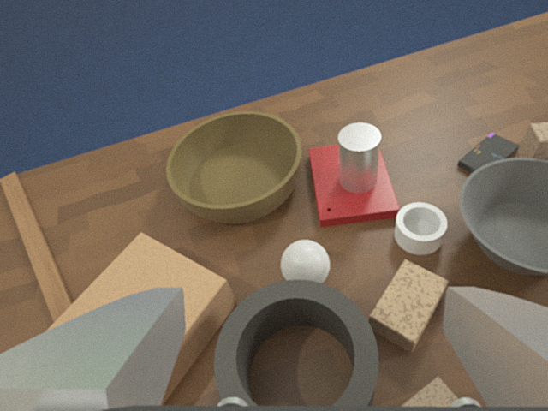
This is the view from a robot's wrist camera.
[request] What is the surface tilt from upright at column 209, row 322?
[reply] around 0 deg
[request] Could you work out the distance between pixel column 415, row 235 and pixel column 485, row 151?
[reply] around 5 inches
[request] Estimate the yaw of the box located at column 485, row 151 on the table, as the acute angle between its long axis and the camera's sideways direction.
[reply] around 40 deg
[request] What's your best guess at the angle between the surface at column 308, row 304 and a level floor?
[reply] around 90 deg
